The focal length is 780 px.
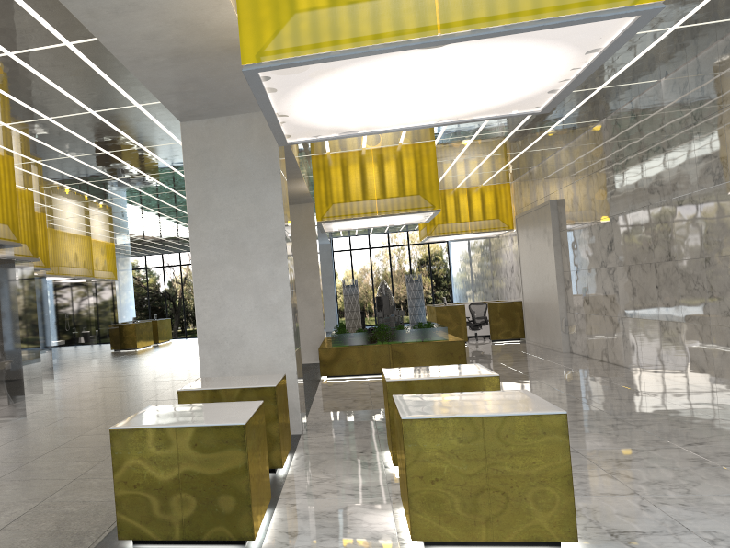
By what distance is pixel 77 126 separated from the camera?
1450cm

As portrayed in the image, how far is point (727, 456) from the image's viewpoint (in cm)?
1068

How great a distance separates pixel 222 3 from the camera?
322 inches

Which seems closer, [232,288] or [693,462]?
[693,462]

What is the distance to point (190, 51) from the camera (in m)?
9.53

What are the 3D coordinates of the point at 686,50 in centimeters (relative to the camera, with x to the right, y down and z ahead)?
(517, -375, 1533)

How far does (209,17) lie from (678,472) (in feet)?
23.6

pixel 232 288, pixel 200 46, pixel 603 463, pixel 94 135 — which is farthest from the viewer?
pixel 94 135

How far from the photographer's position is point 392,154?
2107 cm

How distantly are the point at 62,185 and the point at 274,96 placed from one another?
15298 mm

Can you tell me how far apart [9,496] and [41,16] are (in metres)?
5.99

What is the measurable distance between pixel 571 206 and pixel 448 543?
18440 millimetres

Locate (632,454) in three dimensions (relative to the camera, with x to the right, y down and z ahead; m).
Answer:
(3.14, 2.24, 10.89)

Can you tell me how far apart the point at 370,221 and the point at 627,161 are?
19.9 feet

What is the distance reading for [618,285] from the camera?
2100 centimetres

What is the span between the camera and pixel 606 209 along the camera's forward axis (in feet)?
70.2

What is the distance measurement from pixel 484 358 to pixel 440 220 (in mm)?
8025

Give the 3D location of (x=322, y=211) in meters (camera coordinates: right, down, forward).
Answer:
(-1.12, -1.62, 21.00)

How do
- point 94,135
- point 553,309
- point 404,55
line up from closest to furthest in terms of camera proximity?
point 404,55 < point 94,135 < point 553,309

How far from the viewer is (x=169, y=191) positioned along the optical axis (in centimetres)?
2434

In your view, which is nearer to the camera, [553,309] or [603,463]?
[603,463]

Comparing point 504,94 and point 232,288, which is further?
point 232,288

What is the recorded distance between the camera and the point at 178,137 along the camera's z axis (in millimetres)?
16693
